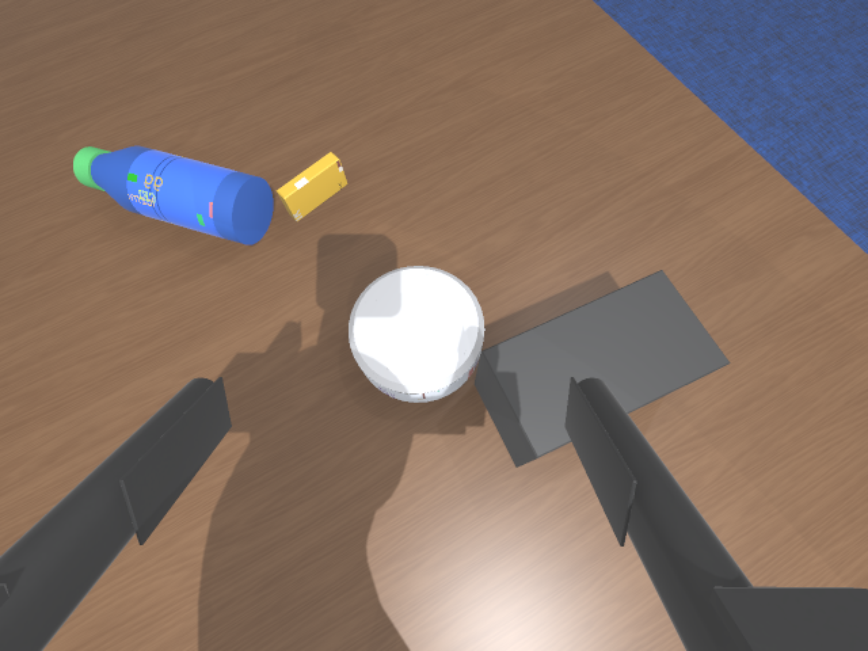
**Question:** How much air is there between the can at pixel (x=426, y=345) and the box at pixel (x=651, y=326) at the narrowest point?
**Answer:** 5 millimetres

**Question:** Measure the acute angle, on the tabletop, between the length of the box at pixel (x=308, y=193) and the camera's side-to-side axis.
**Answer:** 43 degrees

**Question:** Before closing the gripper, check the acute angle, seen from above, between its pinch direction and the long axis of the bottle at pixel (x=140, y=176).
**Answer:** 18 degrees

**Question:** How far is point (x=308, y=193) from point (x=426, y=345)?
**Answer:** 154 millimetres

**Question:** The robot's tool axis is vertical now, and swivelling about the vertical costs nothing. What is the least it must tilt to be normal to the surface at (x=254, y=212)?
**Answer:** 90 degrees

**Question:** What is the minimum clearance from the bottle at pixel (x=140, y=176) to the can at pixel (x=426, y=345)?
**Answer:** 101 millimetres

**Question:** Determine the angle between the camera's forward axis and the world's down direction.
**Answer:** 21 degrees

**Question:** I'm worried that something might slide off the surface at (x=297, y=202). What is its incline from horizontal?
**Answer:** 90 degrees

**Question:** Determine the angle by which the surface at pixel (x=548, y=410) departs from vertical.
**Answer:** 90 degrees

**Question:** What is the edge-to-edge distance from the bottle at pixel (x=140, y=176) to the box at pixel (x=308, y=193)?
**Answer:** 10 millimetres

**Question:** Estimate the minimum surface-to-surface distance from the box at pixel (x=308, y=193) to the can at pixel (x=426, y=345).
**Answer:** 95 millimetres

